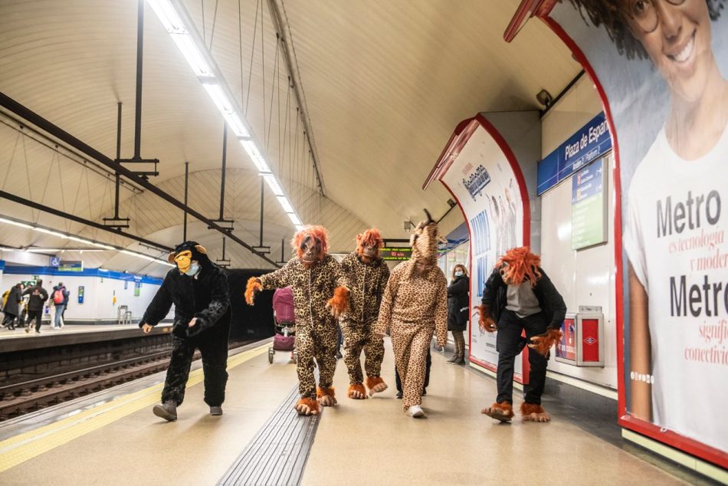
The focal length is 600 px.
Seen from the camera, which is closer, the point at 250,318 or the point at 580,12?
the point at 580,12

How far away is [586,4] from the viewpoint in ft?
11.8

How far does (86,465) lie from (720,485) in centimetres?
321

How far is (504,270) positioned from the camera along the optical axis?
4.97 metres

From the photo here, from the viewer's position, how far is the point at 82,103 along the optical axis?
15.7m

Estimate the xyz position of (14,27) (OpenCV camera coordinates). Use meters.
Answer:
(-6.74, -4.17, 11.52)

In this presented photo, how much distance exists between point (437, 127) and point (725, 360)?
23.3ft

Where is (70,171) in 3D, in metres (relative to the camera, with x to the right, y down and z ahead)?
(-9.80, -2.39, 19.88)

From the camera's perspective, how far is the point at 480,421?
4.75 meters

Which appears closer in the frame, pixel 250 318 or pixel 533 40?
pixel 533 40

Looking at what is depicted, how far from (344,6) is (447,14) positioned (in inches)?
84.6

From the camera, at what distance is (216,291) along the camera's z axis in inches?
192

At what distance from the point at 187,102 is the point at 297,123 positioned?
3589 mm

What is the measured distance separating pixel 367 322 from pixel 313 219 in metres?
19.3

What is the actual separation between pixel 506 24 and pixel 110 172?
63.9ft

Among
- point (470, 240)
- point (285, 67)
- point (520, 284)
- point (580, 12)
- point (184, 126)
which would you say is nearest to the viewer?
point (580, 12)

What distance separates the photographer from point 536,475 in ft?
10.3

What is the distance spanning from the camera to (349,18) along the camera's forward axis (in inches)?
328

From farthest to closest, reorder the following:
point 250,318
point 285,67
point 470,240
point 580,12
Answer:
point 250,318 > point 285,67 > point 470,240 > point 580,12

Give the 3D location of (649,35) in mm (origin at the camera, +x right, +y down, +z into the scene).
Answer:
(1590, -1155, 3320)

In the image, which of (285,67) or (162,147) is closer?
(285,67)

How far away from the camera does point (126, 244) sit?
27.5 meters

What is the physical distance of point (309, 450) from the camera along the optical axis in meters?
3.61
